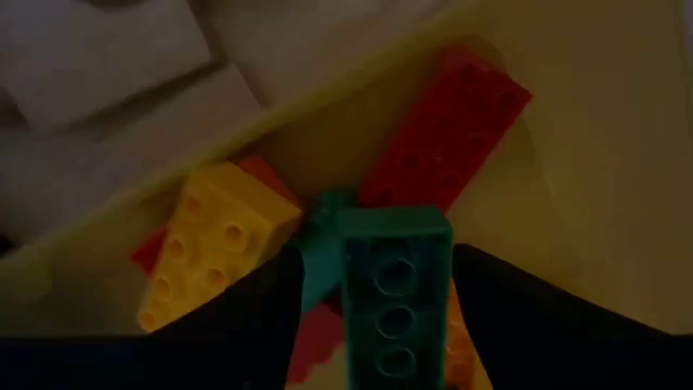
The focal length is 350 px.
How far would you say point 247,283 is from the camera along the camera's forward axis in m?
0.07

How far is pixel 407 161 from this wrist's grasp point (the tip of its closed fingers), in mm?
38

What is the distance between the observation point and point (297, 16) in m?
0.13

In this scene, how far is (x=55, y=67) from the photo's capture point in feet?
0.41

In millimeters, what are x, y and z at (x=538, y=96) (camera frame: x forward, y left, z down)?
(138, -75, -40)

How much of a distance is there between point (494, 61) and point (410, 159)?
0.05m

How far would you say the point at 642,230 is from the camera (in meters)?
0.16

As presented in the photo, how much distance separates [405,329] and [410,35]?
0.10 m

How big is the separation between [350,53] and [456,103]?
1.76 inches

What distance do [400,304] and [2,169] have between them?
0.18 m

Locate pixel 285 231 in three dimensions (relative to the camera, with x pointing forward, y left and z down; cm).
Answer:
(11.3, 2.0, 1.1)

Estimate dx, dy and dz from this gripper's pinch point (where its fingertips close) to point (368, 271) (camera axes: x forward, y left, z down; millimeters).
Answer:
(-11, 5, 2)

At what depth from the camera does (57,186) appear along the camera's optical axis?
5.95 inches

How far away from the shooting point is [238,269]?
0.358 feet

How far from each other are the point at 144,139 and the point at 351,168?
8.2 centimetres

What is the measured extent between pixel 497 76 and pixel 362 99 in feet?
0.16

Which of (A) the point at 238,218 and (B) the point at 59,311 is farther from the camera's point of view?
(B) the point at 59,311

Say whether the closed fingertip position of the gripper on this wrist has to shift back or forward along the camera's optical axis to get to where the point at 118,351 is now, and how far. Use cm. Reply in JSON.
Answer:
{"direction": "back", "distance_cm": 7.5}

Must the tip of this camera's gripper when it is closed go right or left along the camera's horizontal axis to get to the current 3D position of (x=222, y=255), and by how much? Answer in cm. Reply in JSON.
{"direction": "left", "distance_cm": 5.0}

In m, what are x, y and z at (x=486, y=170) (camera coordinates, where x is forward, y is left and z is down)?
(0.149, -0.059, -0.012)

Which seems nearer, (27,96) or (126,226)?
(27,96)

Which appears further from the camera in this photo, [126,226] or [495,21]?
[126,226]

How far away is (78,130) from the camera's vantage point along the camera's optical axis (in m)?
0.14

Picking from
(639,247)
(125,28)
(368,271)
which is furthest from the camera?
(639,247)

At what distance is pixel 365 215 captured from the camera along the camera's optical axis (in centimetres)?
10.7

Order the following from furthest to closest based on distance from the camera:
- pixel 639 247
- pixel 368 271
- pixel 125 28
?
pixel 639 247
pixel 125 28
pixel 368 271

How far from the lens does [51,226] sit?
159 mm
